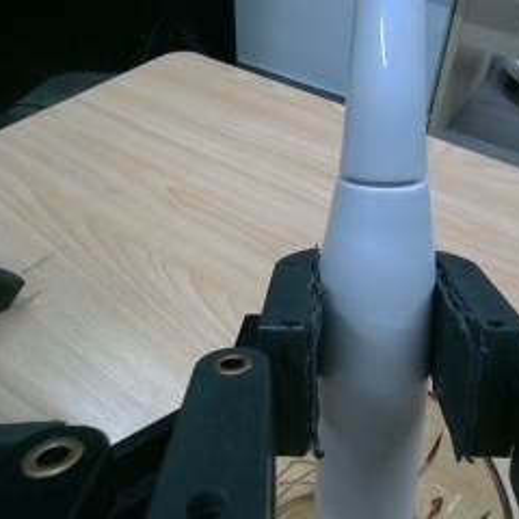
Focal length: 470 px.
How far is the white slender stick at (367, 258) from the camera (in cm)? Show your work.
Physical size ~ 2.1 cm
Edges: (323, 258), (433, 260)
Size in pixels = sqrt((433 - 323)**2 + (260 - 258)**2) = 110 px
Distance = focal length * physical size / size in pixels = 470 * 2.1 / 110 = 9.0 cm
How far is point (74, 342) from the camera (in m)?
0.25
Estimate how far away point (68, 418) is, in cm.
22.1
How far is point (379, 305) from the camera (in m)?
0.09
